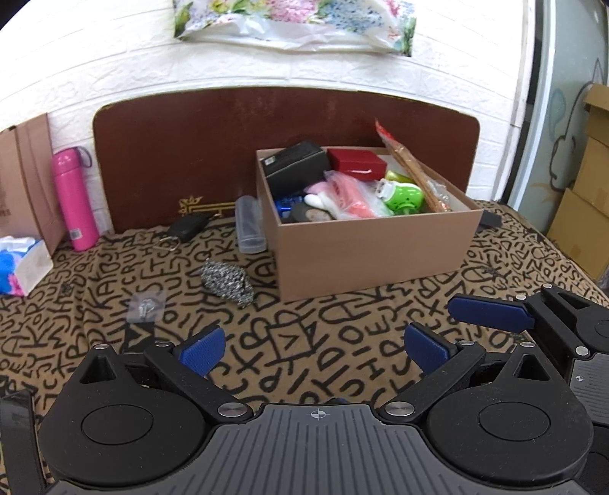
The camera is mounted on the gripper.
<question>If the steel-wool scrubber @ (x=227, y=282) drifted to the right in the image and the pink bottle @ (x=74, y=198) didn't move, would the two get closer horizontally?</question>
<answer>no</answer>
<question>From the camera's view, the space between the pink bottle @ (x=74, y=198) and the steel-wool scrubber @ (x=227, y=282) lies on which side of the pink bottle @ (x=74, y=198), right or left?</question>
<answer>right</answer>
